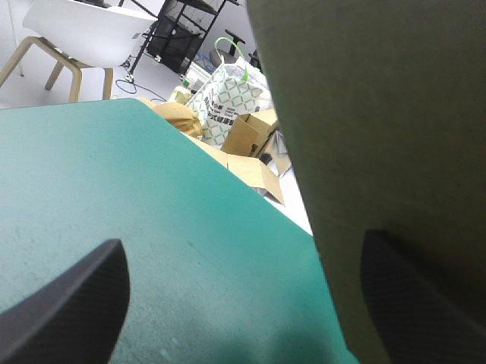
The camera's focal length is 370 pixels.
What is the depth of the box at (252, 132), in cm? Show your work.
Actual span: about 13.2 cm
Endpoints: (235, 123), (266, 140)
Span in pixels = sqrt((266 - 235)^2 + (140 - 123)^2) = 35 px
Distance = focal length * actual span / span in pixels = 370 * 13.2 / 35 = 139.5 cm
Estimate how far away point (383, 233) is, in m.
0.11
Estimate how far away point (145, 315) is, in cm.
43.1
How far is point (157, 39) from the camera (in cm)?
441.9
